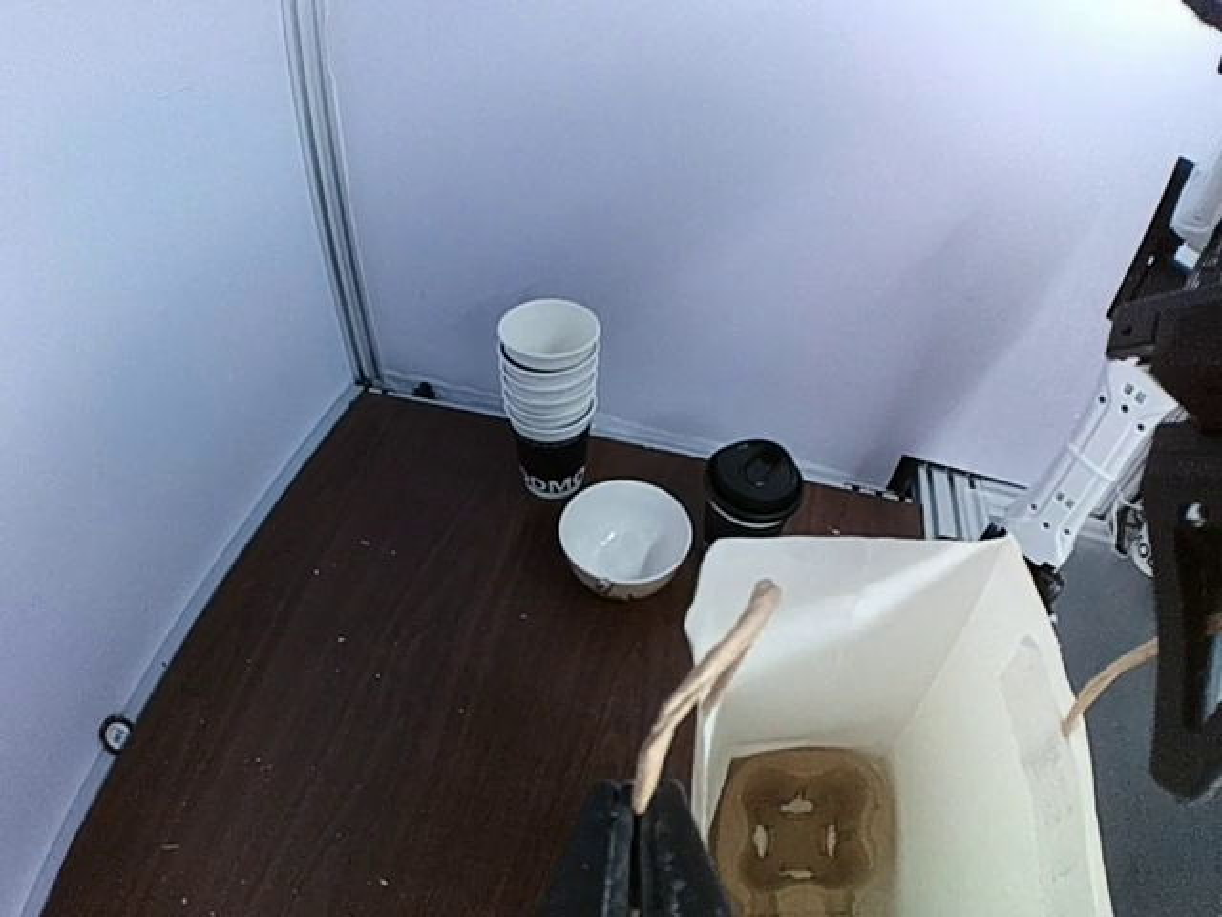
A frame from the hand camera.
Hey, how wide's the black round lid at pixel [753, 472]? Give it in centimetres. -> 7.9 cm.
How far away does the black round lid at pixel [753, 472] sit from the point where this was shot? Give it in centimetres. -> 54.2 cm.
